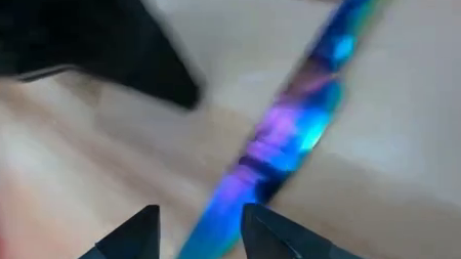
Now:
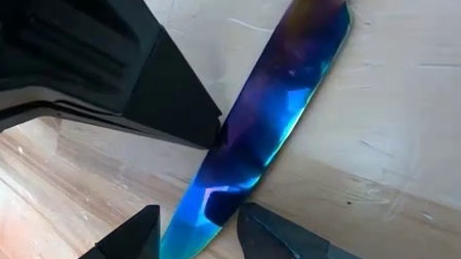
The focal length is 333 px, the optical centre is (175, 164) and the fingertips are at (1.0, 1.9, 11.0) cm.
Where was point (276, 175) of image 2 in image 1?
[307, 176]
